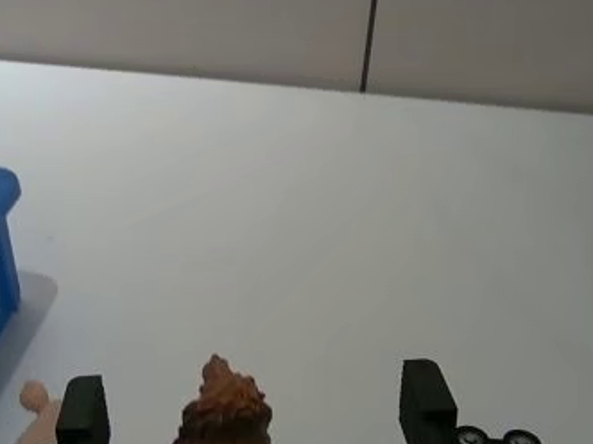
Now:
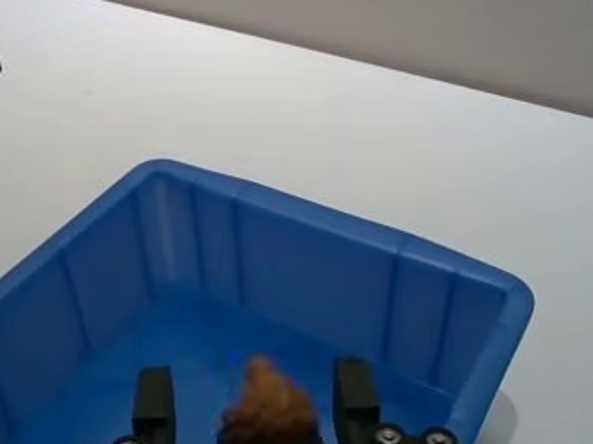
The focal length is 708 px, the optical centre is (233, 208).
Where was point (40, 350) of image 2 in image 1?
out of view
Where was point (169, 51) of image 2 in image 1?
out of view
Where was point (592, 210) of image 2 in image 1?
[133, 138]
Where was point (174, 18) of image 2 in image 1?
out of view
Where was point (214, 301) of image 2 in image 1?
out of view
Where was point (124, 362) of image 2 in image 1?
out of view
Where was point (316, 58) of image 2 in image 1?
out of view
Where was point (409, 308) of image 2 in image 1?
out of view
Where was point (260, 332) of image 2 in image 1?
out of view
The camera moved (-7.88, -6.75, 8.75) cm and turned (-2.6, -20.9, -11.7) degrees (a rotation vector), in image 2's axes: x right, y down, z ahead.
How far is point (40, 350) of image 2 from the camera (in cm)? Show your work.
In image 1: out of view, so can't triangulate
Estimated depth ≈ 29.0 cm
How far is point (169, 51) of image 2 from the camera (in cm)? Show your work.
In image 1: out of view, so can't triangulate
Estimated depth ≈ 57.0 cm
